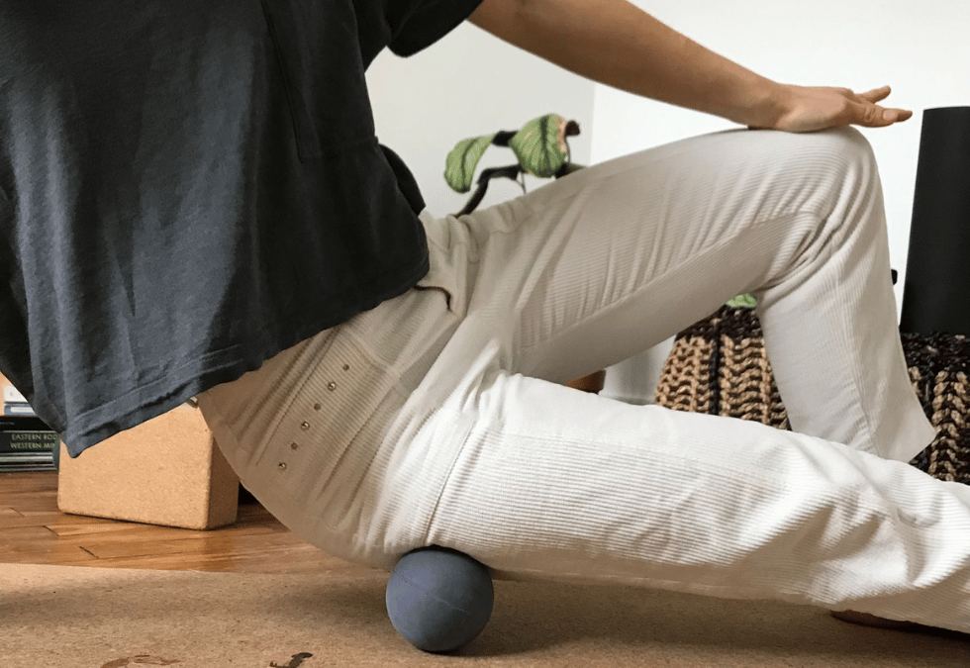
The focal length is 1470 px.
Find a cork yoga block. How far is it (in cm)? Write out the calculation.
Location: (152, 475)
Edge pixels: (59, 479), (234, 473)
Size in the image = sqrt((234 - 59)**2 + (479 - 473)**2) = 175 px
Actual size ~ 20.5 cm
Depth = focal length * actual size / size in the image = 1470 * 20.5 / 175 = 172.2 cm
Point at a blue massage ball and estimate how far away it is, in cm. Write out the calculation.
Location: (438, 599)
Edge pixels: (387, 582), (491, 616)
Size in the image = sqrt((491 - 387)**2 + (616 - 582)**2) = 109 px
Actual size ~ 8.6 cm
Depth = focal length * actual size / size in the image = 1470 * 8.6 / 109 = 116.0 cm
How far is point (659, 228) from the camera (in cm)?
125.8
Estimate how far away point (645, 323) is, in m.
1.288
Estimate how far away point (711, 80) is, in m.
1.282
